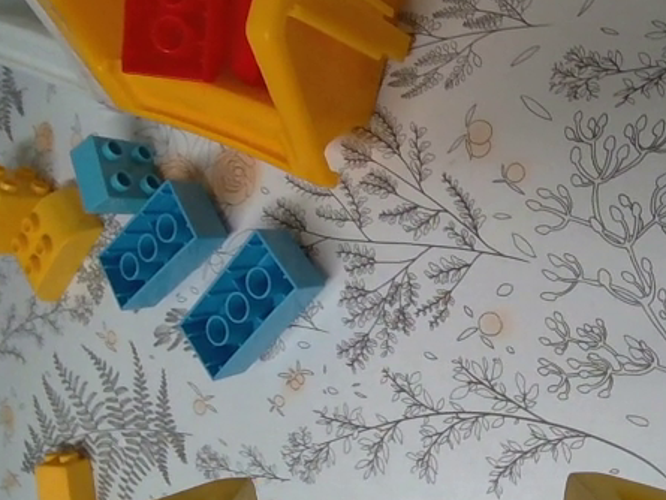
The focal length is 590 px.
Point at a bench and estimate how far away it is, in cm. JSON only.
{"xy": [624, 190], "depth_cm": 18.9}
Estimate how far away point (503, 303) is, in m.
0.211
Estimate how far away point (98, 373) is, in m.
0.328
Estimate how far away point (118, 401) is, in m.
0.321
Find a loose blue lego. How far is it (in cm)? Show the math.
Pixel: (252, 303)
Opposite edges: (201, 361), (300, 243)
Size in pixels = √((300 - 201)² + (361 - 243)²) = 154 px
Actual size ≈ 6.8 cm
Distance = focal length × actual size / size in pixels = 590 × 6.8 / 154 = 26.1 cm
